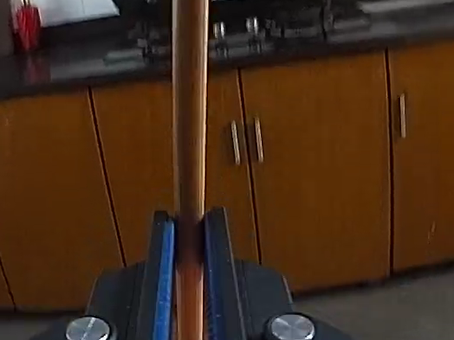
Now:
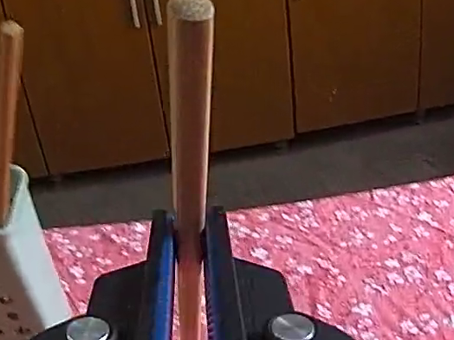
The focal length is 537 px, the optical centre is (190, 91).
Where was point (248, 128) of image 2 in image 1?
[346, 266]
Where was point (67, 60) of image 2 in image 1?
[162, 192]
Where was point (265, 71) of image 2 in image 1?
[365, 209]
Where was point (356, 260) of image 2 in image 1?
out of view
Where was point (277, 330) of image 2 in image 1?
on the gripper
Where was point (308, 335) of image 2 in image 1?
on the gripper
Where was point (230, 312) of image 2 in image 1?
on the gripper
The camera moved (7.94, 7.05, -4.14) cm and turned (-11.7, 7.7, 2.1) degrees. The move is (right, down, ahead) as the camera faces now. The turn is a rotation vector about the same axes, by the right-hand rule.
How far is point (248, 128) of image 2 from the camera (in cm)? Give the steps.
Match in image 1: (346, 266)
Lens distortion: too large to triangulate
Depth by eye ≈ 160.5 cm
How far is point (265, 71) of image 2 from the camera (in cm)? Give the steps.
Match in image 1: (365, 209)
Lens distortion: too large to triangulate
Depth by eye ≈ 152.4 cm
